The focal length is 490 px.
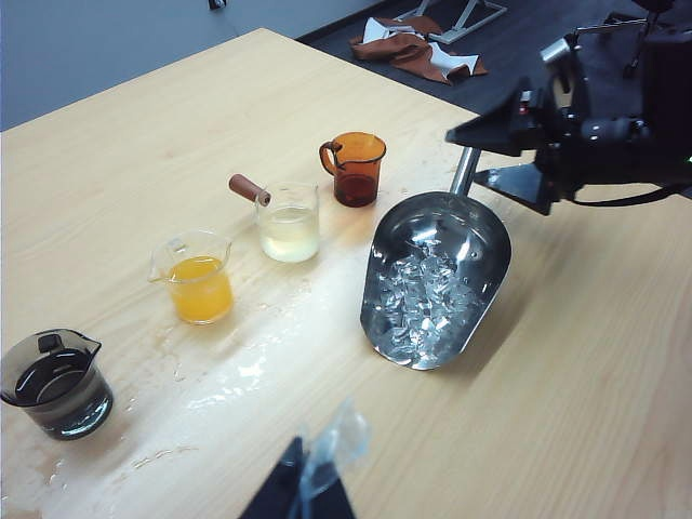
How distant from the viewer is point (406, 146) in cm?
62.7

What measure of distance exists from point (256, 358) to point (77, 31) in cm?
169.7

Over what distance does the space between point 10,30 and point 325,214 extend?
1.51m

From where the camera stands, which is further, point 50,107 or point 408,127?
point 50,107

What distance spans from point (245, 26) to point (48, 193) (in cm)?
192.1

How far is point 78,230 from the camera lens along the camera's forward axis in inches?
19.65

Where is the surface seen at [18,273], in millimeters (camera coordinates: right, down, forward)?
(-313, 11, 458)

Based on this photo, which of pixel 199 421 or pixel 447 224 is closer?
pixel 199 421

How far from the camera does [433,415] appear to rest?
37.5cm

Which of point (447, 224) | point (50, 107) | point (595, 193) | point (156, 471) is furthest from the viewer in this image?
point (50, 107)

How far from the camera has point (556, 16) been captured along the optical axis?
9.206 ft

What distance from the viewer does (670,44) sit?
1.071 ft

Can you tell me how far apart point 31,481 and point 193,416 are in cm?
11.0

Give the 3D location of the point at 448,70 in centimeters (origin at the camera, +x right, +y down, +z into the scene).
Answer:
(41.7, -85.4, 221.2)

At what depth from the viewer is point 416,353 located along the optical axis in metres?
0.41

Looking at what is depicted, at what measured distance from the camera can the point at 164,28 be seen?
188.0 cm

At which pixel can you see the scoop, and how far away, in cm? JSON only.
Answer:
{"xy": [438, 270], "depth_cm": 44.4}

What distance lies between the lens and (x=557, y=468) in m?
0.35
